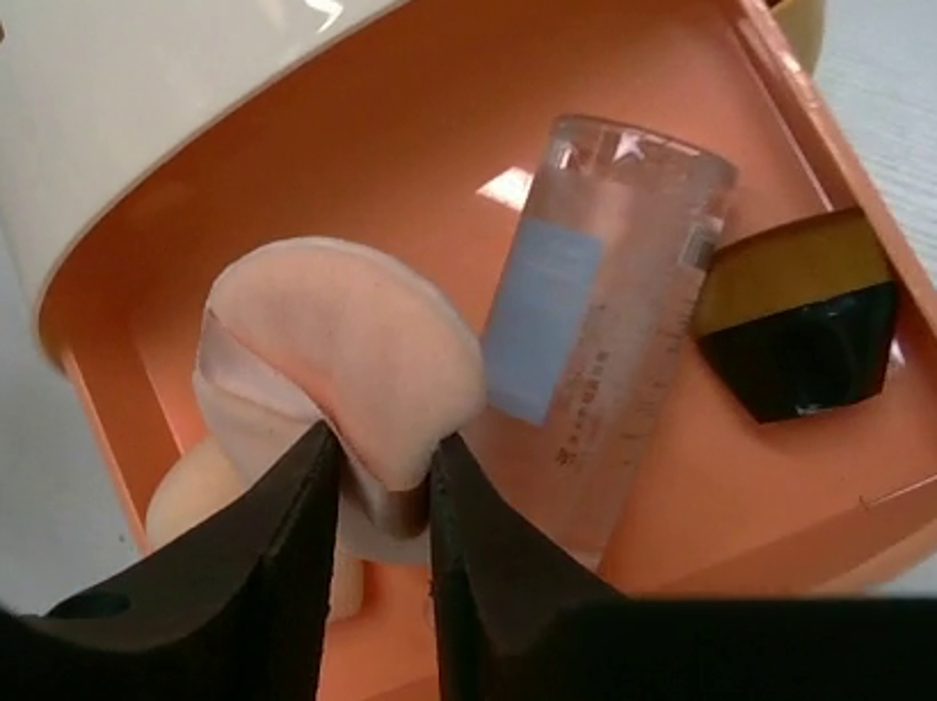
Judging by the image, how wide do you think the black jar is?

About 4.0 cm.

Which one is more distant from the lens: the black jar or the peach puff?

The black jar.

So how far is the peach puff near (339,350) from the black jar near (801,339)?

About 9.7 cm.

